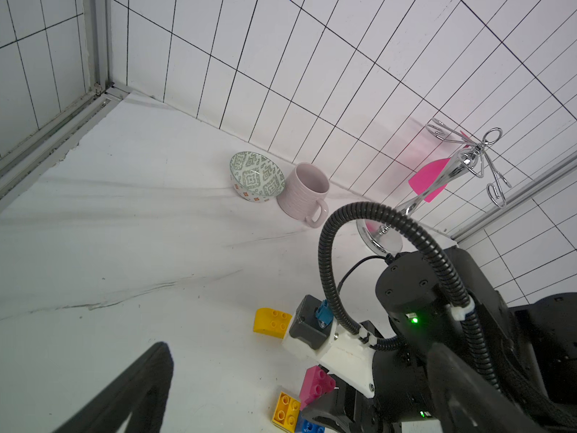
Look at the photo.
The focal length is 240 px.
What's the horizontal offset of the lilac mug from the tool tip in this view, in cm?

1.8 centimetres right

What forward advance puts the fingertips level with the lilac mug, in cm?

about 40.2 centimetres

